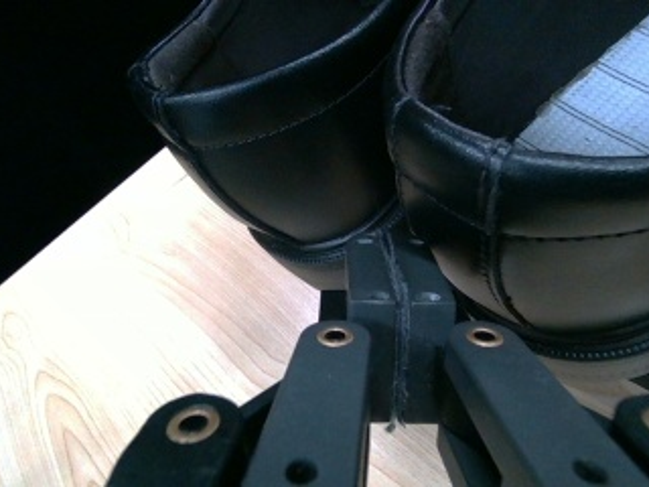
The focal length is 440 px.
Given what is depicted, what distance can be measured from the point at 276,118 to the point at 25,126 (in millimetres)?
945

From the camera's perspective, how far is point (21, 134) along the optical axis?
2.783ft

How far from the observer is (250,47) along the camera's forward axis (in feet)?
0.509

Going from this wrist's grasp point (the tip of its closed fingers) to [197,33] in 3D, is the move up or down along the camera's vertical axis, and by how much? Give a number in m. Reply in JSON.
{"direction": "up", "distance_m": 0.073}

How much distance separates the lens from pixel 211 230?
1.252ft

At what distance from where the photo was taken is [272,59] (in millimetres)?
161

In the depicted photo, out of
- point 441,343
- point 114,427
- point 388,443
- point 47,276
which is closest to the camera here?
point 441,343

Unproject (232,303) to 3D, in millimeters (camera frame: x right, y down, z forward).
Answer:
(-66, 43, 323)

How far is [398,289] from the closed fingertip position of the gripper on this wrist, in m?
0.028

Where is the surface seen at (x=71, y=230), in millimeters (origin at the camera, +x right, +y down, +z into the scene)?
(-256, -13, 460)

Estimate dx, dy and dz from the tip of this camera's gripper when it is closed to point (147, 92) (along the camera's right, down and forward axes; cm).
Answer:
(-5.9, -4.4, 0.0)

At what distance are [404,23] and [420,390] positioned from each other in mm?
71

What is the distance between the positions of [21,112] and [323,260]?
3.041 feet

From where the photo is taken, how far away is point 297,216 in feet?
0.430

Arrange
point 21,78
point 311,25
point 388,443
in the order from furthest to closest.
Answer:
point 21,78 → point 388,443 → point 311,25

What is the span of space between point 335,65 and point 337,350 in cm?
6.6

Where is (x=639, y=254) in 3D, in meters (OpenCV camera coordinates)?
(0.050, 0.002, 0.067)

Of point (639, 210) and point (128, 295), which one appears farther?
point (128, 295)

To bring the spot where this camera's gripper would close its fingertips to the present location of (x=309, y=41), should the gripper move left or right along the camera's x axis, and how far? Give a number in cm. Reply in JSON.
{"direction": "left", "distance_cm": 2.0}

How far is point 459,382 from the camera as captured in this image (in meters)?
0.067

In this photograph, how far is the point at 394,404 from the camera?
3.32 inches

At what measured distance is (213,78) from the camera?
5.76 inches

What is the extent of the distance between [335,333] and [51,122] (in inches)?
39.23

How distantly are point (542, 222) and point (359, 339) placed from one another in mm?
33

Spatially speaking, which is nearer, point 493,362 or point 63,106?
point 493,362

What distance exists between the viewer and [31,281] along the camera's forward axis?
430 millimetres
